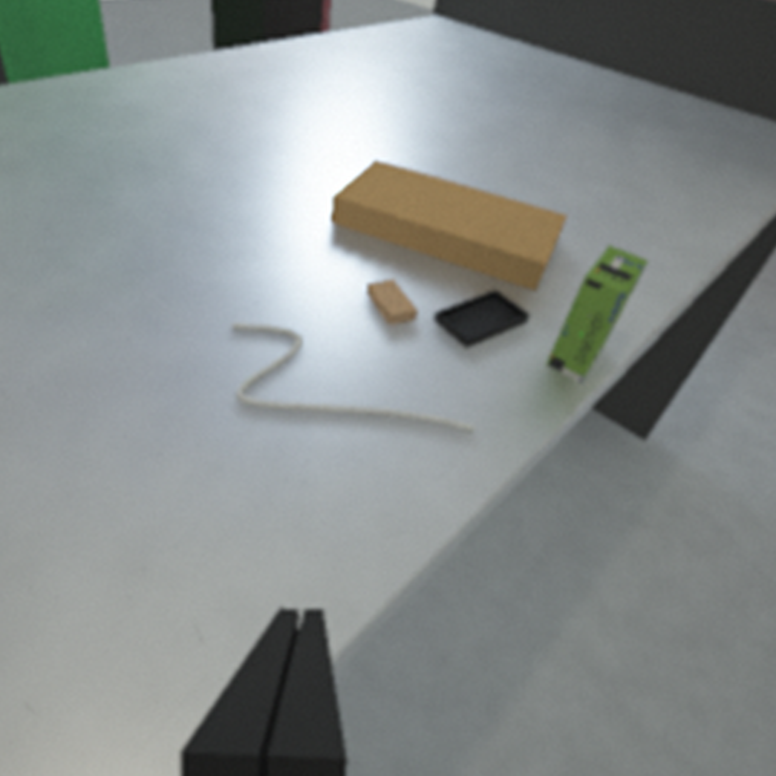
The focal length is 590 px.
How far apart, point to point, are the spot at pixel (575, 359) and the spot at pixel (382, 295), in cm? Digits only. 17.6
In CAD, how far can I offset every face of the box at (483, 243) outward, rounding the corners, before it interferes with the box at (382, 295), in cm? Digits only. 7.9
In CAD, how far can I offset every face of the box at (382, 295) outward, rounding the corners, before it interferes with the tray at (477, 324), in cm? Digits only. 1.6
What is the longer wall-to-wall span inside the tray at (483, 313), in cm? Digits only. 7.5
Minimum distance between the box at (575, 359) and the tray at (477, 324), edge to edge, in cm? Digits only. 3.6
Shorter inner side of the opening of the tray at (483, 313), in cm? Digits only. 4.1
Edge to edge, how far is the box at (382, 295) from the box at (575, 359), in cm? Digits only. 11.9
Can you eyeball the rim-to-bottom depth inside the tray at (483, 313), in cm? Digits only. 0.8
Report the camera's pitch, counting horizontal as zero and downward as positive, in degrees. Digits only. 44
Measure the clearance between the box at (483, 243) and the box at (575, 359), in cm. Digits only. 6.4
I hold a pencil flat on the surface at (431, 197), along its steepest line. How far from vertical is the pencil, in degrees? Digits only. 90
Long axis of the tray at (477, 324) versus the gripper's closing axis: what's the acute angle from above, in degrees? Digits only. 36
